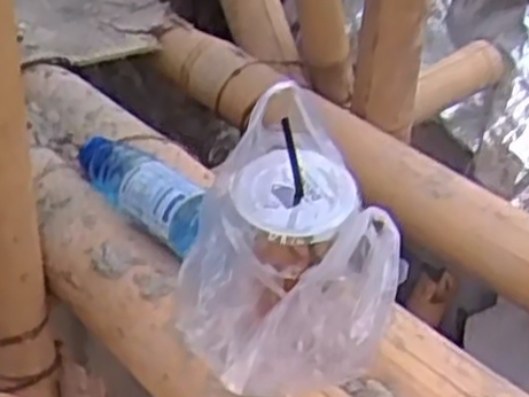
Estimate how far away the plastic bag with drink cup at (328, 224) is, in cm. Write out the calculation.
Endpoints: (286, 80), (286, 396)
Real span ≈ 23.8 cm
Span in pixels = 396 − 80 = 316 px
Focal length ≈ 870 px
Distance from the camera = focal length × real span / span in pixels = 870 × 23.8 / 316 = 65.5 cm
